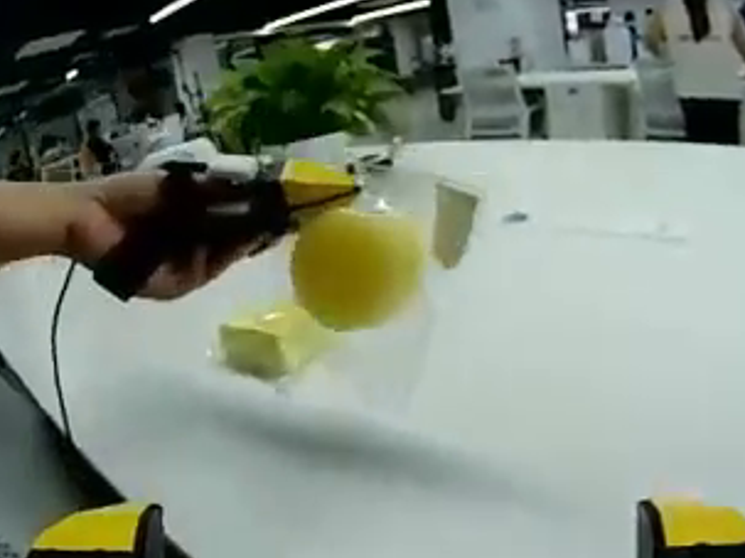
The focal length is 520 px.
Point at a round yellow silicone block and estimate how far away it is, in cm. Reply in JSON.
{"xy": [357, 259], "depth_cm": 30.3}
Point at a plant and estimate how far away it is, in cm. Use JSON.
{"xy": [303, 92], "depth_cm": 89.1}
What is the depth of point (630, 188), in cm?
77.6
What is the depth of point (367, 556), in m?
0.258
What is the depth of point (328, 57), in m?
0.894
